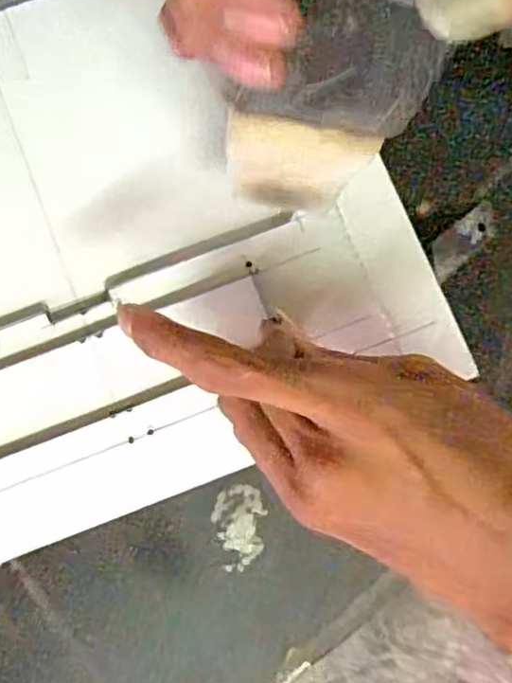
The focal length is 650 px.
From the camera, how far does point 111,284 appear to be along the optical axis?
11.55 inches

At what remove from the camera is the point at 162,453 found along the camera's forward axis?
0.29m

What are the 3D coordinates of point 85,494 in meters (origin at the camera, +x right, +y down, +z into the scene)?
(-0.077, 0.066, 0.288)

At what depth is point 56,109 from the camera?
295mm

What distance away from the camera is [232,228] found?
0.30 m

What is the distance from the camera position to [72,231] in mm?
293

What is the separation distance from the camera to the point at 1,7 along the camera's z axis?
11.39 inches

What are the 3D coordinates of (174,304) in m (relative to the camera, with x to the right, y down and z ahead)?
(-0.039, -0.018, 0.296)

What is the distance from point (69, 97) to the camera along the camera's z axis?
295mm

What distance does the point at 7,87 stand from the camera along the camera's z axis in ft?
0.96

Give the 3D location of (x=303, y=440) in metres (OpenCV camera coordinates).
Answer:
(0.013, 0.030, 0.217)

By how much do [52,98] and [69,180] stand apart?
1.69 inches

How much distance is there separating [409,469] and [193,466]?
0.11 meters

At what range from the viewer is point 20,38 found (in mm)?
292

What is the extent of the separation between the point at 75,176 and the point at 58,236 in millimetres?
30
